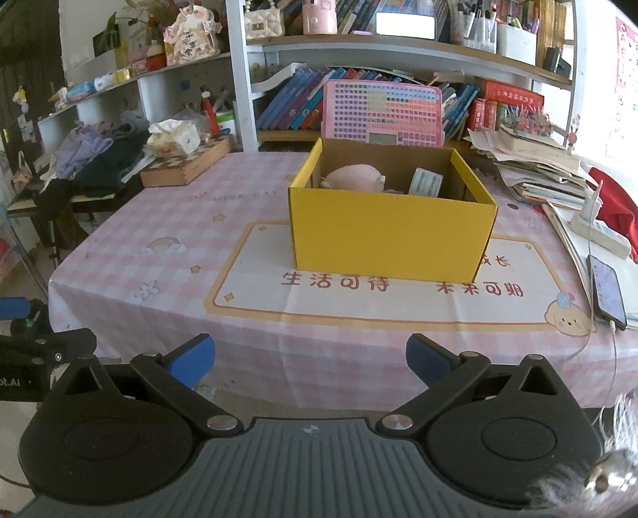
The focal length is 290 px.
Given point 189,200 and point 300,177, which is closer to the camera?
point 300,177

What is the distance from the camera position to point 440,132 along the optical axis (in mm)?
672

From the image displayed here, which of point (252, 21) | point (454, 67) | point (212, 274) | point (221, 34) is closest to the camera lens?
point (212, 274)

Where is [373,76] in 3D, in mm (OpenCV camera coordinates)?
(179, -518, 685)

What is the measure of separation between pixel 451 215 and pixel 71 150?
1.01 metres

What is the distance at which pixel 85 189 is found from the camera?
25.34 inches

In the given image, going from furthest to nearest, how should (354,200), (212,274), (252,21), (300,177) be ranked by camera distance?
(252,21)
(212,274)
(300,177)
(354,200)

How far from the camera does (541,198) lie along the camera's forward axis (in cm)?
50.9

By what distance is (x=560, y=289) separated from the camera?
330mm

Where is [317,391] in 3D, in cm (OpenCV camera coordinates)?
(1.2, 16.4, 36.6)

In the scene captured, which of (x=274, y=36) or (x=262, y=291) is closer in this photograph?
(x=262, y=291)

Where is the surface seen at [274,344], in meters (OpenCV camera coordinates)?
(-0.037, 0.089, 0.326)

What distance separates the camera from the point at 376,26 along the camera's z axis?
1.851ft

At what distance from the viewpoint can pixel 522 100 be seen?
612 mm

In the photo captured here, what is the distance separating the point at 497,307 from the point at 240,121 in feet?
2.52

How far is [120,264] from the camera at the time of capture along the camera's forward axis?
16.81 inches

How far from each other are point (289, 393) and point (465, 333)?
244mm

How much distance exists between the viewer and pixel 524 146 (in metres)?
0.52

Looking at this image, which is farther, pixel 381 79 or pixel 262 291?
pixel 381 79

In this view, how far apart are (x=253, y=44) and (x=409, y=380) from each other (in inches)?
32.60

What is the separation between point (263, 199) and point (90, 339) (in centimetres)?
45.3

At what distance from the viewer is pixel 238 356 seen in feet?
1.17

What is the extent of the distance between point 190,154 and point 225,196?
0.23 m
